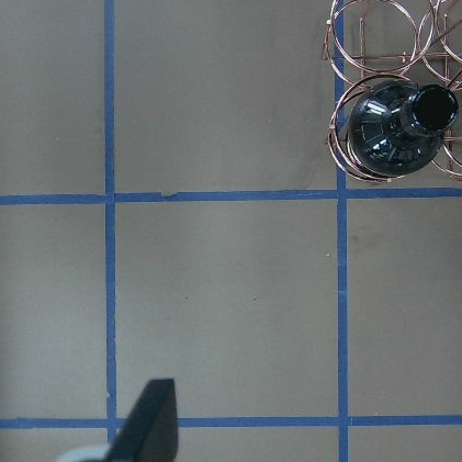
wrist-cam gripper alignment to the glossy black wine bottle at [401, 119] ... right 0.054 m, up 0.093 m
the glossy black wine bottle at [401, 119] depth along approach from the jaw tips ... 0.153 m
